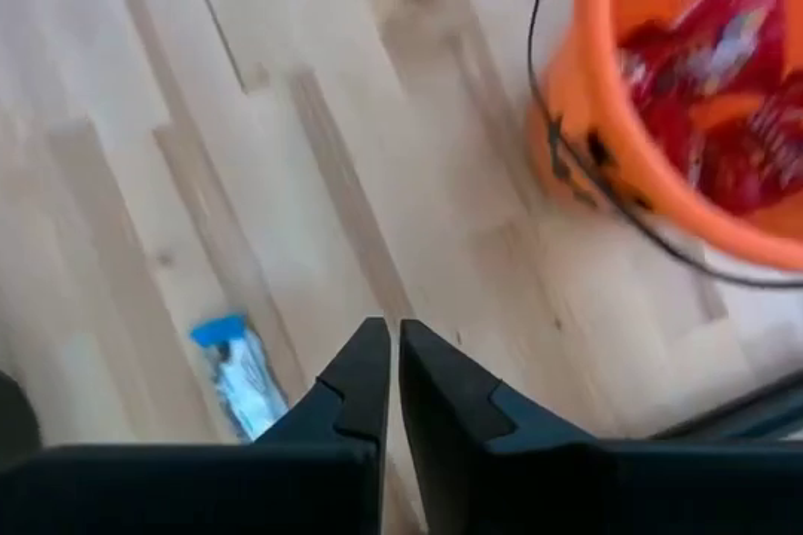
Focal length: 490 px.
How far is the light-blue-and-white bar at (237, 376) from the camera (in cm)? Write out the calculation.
True span ~ 3.0 cm
Edges: (215, 387), (266, 363)
Span in the image = sqrt((266 - 215)**2 + (387 - 363)**2) = 56 px
Depth = focal length * true span / span in the image = 490 * 3.0 / 56 = 26.2 cm
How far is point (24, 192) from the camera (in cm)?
27.6
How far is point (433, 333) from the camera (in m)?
0.10
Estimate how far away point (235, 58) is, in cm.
28.2
